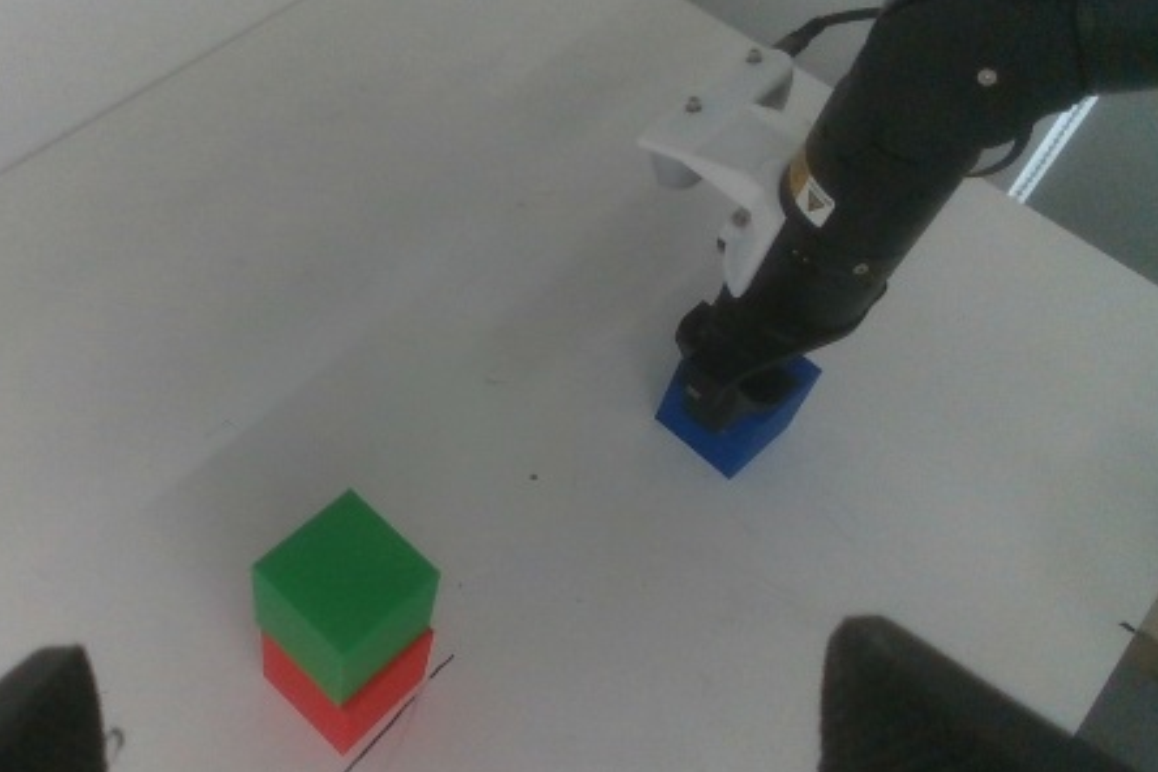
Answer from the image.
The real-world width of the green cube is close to 6.4 centimetres.
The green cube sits 42.5 centimetres from the camera.
